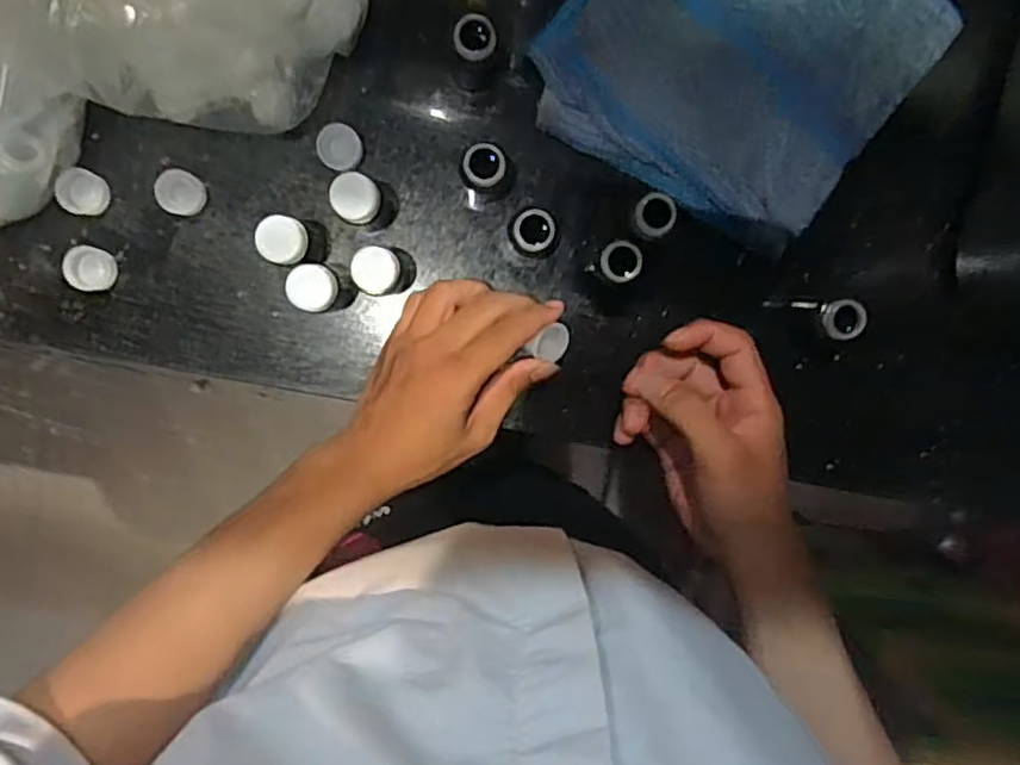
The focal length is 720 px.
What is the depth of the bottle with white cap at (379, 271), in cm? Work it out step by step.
Edges: (349, 271), (416, 271)
Actual span ~ 3.8 cm
Span in the image = 416 - 349 = 67 px
Distance from the camera = focal length * actual span / span in the image = 720 * 3.8 / 67 = 40.8 cm
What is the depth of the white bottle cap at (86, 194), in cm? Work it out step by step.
Edges: (53, 192), (111, 192)
Actual span ~ 3.4 cm
Span in the image = 111 - 53 = 58 px
Distance from the camera = focal length * actual span / span in the image = 720 * 3.4 / 58 = 42.2 cm
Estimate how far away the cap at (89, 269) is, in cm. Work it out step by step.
Edges: (61, 269), (118, 269)
Actual span ~ 3.4 cm
Span in the image = 118 - 61 = 57 px
Distance from the camera = focal length * actual span / span in the image = 720 * 3.4 / 57 = 42.9 cm
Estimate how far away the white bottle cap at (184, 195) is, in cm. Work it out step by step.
Edges: (153, 193), (207, 193)
Actual span ~ 3.2 cm
Span in the image = 207 - 153 = 54 px
Distance from the camera = focal length * actual span / span in the image = 720 * 3.2 / 54 = 42.7 cm
